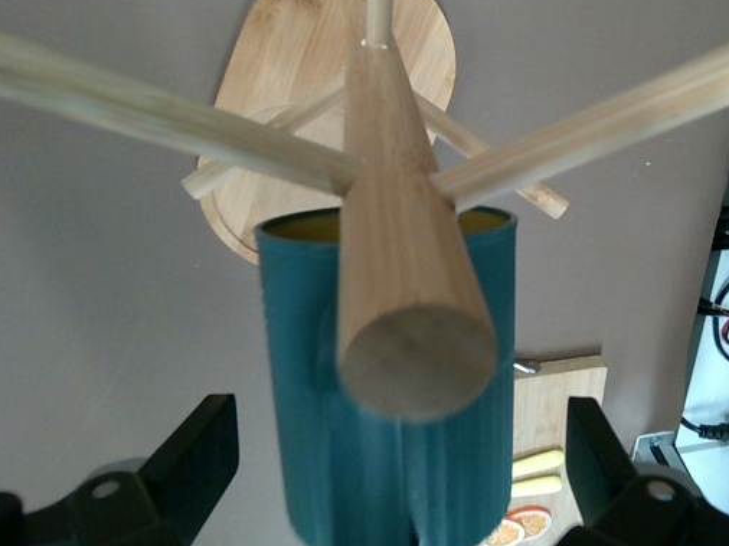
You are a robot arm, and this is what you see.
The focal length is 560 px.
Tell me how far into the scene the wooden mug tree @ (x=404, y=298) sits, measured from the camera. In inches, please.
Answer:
About 3.1 inches.
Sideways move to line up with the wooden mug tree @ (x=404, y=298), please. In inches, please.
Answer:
0.2 inches right.
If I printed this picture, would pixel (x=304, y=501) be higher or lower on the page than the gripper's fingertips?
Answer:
Lower.
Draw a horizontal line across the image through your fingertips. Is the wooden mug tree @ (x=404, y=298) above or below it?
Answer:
Above.
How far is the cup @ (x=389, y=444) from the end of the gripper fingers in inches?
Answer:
About 2.0 inches.
